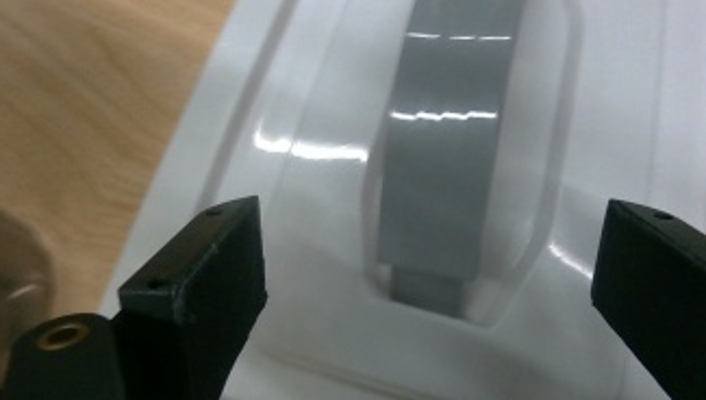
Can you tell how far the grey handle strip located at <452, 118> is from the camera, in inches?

About 3.9 inches

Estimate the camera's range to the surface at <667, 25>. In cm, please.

About 15.2 centimeters

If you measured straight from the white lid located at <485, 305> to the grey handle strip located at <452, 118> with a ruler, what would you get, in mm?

About 56 millimeters

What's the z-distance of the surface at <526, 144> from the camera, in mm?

About 143 millimeters

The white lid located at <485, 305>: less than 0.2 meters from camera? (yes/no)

Yes

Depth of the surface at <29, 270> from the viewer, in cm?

About 14.6 centimeters

